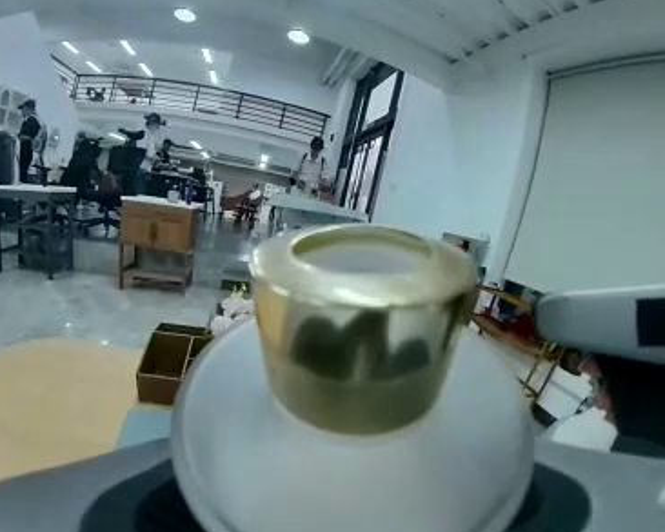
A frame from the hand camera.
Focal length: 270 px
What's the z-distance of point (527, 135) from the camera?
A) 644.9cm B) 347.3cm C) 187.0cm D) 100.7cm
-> C)
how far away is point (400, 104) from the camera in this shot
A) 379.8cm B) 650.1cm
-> A)
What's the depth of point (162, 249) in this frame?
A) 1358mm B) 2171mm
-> B)
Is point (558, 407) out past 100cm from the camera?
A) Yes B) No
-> A)
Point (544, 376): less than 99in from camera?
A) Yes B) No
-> A)
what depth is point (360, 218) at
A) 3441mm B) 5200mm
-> A)
